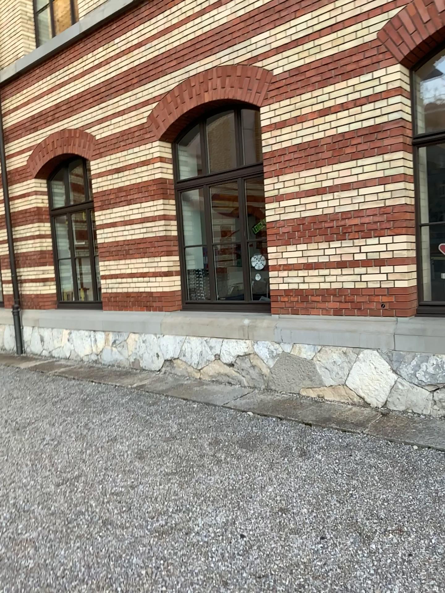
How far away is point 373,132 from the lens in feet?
15.6

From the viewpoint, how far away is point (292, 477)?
11.5ft

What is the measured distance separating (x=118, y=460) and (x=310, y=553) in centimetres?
196

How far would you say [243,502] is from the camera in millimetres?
3193

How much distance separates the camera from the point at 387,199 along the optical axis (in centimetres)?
470

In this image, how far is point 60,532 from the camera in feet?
9.91

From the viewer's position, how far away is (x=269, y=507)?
3.11 meters

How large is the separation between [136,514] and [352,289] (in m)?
2.96

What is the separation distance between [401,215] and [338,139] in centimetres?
103

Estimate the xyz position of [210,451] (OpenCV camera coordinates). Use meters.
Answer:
(-0.09, 1.35, 4.10)

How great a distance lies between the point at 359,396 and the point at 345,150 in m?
2.45

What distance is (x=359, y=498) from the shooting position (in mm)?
3139

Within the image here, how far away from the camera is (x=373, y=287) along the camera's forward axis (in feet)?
15.8

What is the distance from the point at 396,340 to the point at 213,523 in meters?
2.57

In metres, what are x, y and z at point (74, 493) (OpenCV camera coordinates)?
(-1.06, 1.46, 3.54)

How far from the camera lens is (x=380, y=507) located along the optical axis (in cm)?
301

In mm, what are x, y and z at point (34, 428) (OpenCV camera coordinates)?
(-1885, 1399, 4973)
